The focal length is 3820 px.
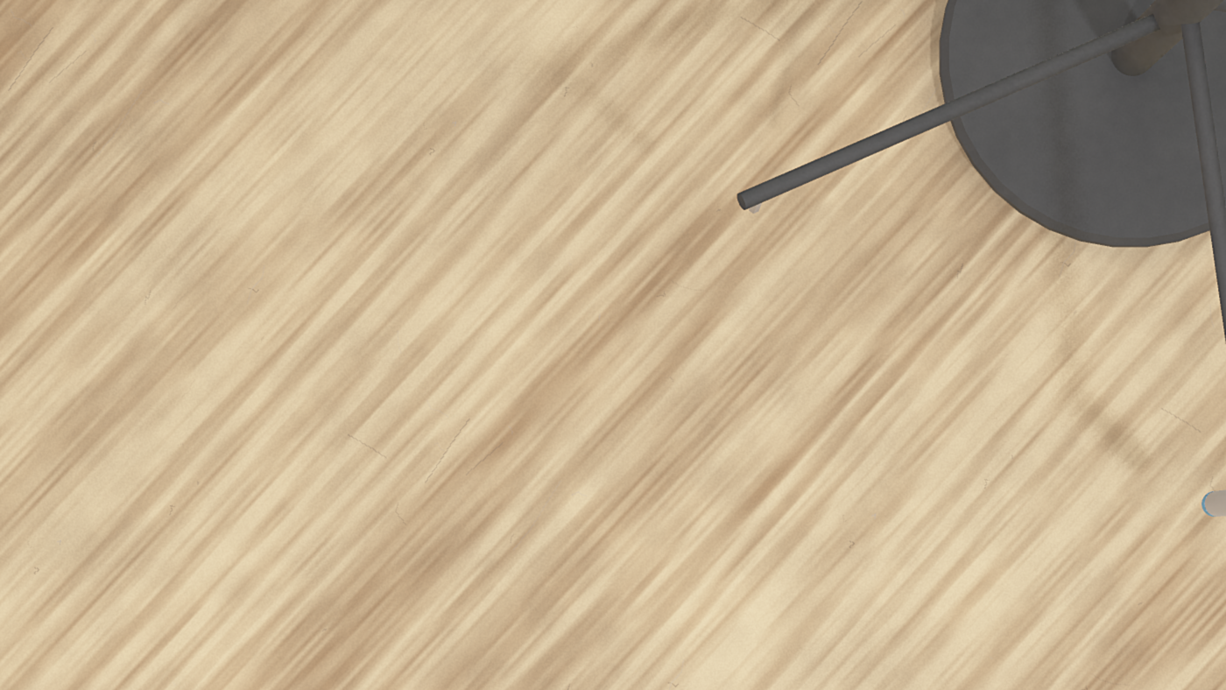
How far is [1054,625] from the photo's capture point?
1517mm

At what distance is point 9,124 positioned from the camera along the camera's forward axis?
5.014 ft

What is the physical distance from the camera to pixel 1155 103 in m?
1.51

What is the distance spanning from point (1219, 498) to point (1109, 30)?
0.22 m

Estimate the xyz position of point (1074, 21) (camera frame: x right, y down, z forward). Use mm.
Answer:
(183, -128, 1516)

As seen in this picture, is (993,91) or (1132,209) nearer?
(993,91)

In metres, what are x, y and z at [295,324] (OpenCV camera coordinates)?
(-0.127, -0.008, 1.524)

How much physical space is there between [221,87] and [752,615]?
11.78 inches

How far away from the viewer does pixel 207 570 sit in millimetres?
1518

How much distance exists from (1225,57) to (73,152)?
18.13 inches

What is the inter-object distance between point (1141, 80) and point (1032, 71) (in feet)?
0.48

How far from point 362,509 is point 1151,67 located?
0.36m

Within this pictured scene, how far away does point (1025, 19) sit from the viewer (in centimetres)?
151.6

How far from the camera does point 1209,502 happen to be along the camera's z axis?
1420 mm

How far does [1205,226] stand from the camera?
1.51 meters

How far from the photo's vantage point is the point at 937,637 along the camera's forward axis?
4.976ft

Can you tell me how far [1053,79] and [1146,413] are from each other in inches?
5.44

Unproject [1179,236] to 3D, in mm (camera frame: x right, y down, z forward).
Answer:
(224, -43, 1513)

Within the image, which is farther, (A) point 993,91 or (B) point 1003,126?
(B) point 1003,126

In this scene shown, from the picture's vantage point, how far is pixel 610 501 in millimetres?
1520

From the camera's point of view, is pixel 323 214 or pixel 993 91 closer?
pixel 993 91
